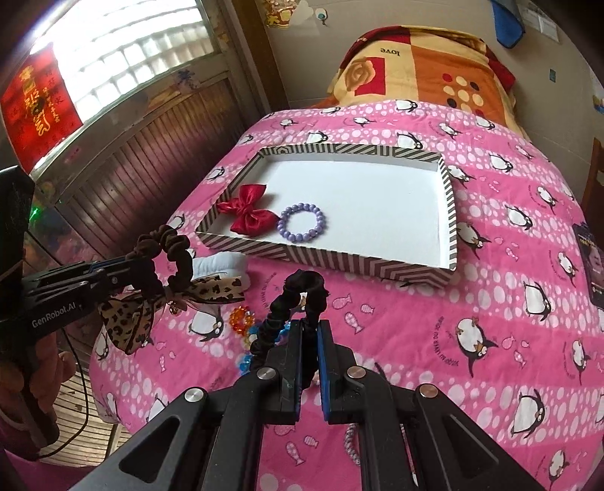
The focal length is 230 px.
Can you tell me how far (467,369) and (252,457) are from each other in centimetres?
21.1

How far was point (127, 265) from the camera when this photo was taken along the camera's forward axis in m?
0.138

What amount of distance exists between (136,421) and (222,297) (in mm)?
226

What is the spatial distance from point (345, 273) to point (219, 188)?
0.309m

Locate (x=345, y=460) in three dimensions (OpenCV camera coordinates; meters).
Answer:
(0.035, 0.165, 0.147)

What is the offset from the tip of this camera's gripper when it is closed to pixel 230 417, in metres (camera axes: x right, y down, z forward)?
(-0.023, 0.007, -0.074)

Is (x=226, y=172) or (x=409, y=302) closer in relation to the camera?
(x=409, y=302)

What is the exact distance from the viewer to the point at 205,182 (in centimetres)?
43.3

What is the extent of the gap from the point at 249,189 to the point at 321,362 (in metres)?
0.323

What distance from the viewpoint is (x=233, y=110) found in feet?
2.022

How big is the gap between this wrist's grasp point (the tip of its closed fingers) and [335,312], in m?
0.107

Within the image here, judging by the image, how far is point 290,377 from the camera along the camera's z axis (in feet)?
0.256

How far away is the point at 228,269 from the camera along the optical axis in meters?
0.249

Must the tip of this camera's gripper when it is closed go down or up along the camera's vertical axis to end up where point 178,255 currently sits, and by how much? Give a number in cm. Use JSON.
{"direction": "up", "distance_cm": 4.7}

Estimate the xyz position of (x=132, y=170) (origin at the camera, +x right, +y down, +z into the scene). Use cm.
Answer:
(-39.4, -22.3, 39.2)

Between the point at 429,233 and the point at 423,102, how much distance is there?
0.374 metres

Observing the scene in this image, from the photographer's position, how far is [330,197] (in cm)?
32.8

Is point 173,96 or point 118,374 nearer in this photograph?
point 118,374

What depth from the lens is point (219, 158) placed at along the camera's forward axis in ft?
2.126

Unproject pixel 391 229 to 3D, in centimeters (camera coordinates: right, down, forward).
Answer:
(10.8, -4.7, 27.3)

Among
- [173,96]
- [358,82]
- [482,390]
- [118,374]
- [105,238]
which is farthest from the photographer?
[358,82]

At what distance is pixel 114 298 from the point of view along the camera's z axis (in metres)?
0.131

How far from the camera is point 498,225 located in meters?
0.239

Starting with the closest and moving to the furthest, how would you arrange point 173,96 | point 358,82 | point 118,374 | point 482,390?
point 482,390 → point 118,374 → point 173,96 → point 358,82

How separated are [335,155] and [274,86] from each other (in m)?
0.610

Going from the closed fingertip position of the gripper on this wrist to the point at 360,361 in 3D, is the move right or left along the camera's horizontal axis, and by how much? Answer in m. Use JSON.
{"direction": "right", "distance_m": 0.051}
